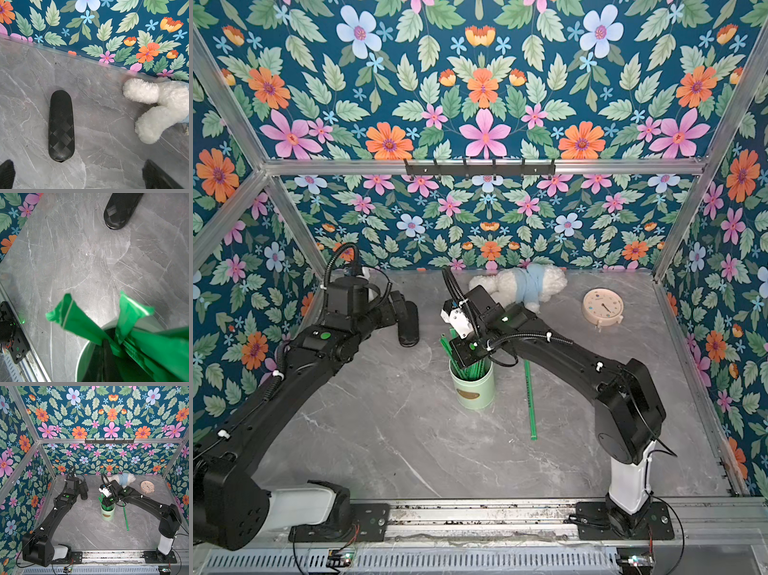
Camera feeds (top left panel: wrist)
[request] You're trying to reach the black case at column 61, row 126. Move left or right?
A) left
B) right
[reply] A
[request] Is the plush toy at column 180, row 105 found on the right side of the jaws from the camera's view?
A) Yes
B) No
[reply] A
